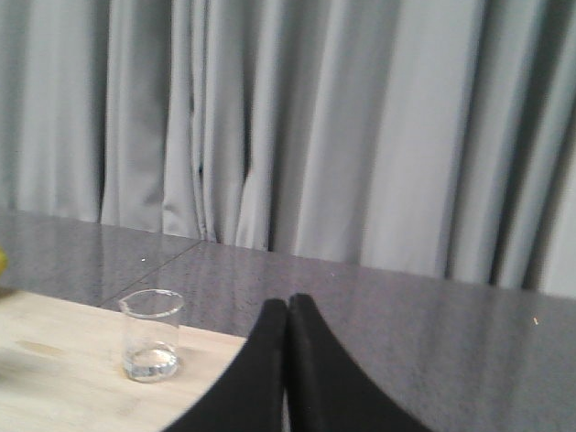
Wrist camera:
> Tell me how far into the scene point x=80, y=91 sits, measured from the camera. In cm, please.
~79 cm.
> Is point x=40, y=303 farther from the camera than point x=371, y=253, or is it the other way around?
Point x=371, y=253.
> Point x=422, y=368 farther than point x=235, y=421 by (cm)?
~39 cm.
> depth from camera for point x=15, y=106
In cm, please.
~86 cm.
